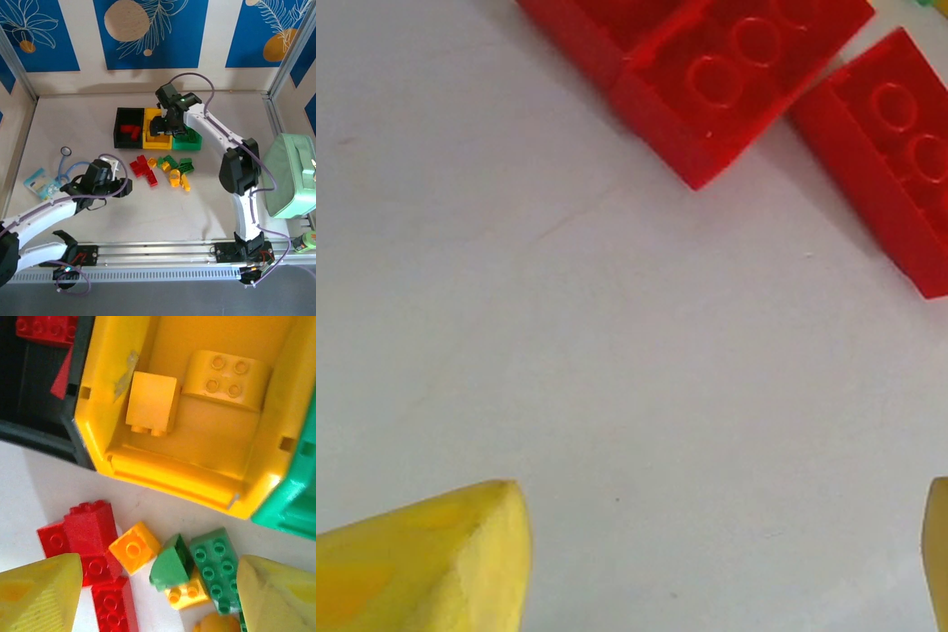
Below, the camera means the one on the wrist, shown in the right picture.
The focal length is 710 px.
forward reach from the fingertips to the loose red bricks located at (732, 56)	0.097 m
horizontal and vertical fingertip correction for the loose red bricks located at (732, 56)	Right 0.002 m, then up 0.042 m
